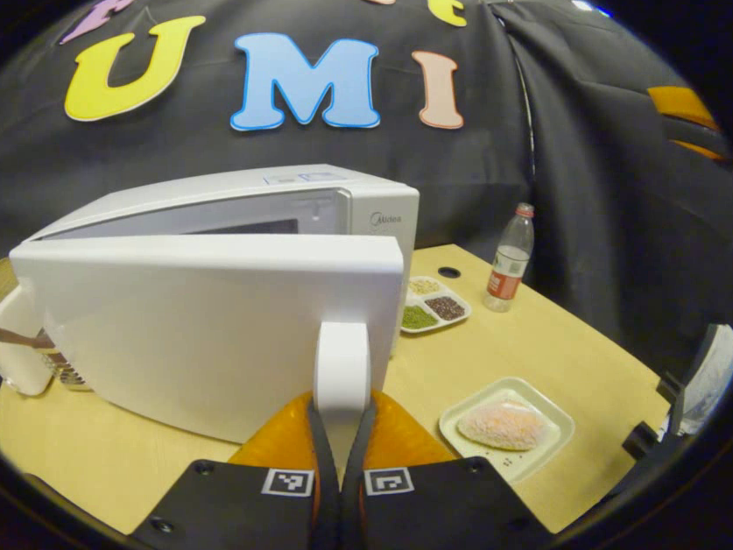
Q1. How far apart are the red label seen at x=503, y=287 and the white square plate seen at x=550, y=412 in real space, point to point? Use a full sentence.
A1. Measured in 3D, the distance from the red label seen at x=503, y=287 to the white square plate seen at x=550, y=412 is 27.3 cm.

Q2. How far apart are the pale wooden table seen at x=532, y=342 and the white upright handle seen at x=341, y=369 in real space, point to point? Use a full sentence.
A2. Measured in 3D, the distance from the pale wooden table seen at x=532, y=342 to the white upright handle seen at x=341, y=369 is 43.3 cm.

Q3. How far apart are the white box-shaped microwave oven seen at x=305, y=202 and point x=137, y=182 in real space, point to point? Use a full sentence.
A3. Measured in 3D, the distance from the white box-shaped microwave oven seen at x=305, y=202 to point x=137, y=182 is 46.6 cm.

